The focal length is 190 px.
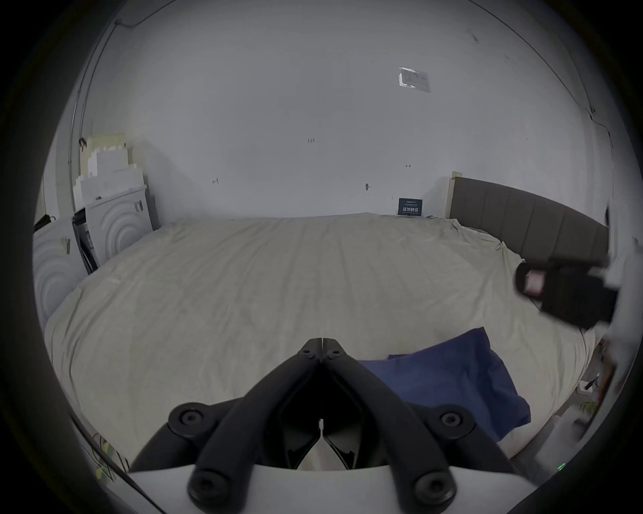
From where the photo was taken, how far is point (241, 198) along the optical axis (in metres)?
1.117

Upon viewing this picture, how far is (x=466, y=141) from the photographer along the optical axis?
91.4 cm

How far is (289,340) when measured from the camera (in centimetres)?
30.8

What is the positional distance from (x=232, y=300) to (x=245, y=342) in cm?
13.2

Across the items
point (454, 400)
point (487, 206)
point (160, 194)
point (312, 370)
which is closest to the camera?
point (312, 370)

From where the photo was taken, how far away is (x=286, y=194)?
1116 millimetres

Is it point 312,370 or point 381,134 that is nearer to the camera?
point 312,370

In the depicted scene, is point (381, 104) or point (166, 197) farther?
point (166, 197)

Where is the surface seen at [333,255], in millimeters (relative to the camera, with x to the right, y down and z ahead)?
(35, -8, 605)

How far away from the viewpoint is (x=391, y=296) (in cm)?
41.6

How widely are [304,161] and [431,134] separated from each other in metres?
0.852

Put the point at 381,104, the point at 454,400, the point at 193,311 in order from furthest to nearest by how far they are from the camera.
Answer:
the point at 381,104, the point at 193,311, the point at 454,400

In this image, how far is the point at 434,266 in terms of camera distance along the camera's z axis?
528mm

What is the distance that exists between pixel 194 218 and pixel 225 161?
479 millimetres

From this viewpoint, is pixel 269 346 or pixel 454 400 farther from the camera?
pixel 269 346

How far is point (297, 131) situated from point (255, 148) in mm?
270

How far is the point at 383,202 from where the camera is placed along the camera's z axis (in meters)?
1.140

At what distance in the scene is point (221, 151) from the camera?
975 millimetres

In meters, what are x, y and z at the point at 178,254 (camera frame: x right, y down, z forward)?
(-0.569, -0.014, 0.613)

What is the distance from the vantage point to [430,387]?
19.5 cm

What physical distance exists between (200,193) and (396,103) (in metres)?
1.405

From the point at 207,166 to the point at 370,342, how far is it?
52.31 inches

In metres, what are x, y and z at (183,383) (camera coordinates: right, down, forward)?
(-0.218, 0.198, 0.200)
